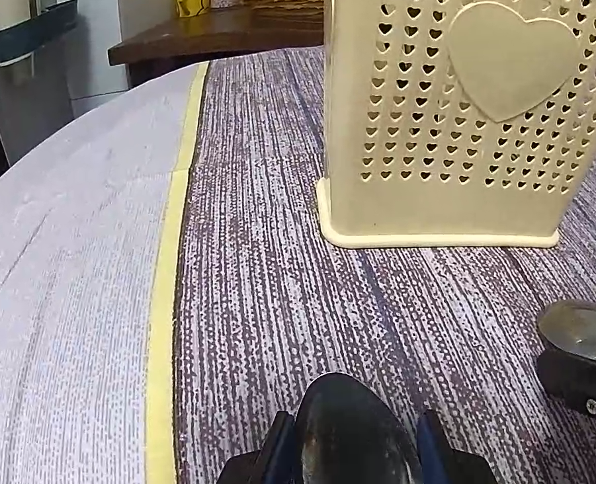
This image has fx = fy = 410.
### So how far away from us is the dark metal spoon @ (355, 467) in this picture, in centimetres?
Approximately 9.5 cm.

### How far back from the lens is the surface at (565, 50), in centimetres?
The camera is 12.1 cm from the surface at (565, 50).

### From where this photo was taken, how far away is the cream utensil holder @ (484, 90), in centimetres?
13.7 cm or so.

### camera to the surface at (200, 477) distance pls
[centimetres]
Estimated at 11.0 cm.

### 8 cm: is the surface at (133, 312) farther than that from the camera? Yes or no?
yes

### Not the pixel distance, the real one: how far is the dark metal spoon @ (355, 467) from the cream utensil holder @ (484, 90), in centimetres?
That's roughly 13.9 cm.

### Compute the depth of the surface at (481, 219) in camera coordinates. [centimetres]
It's 18.4 cm away.

### Estimate depth: the surface at (180, 218). [centimetres]
Somewhere near 21.2 cm.

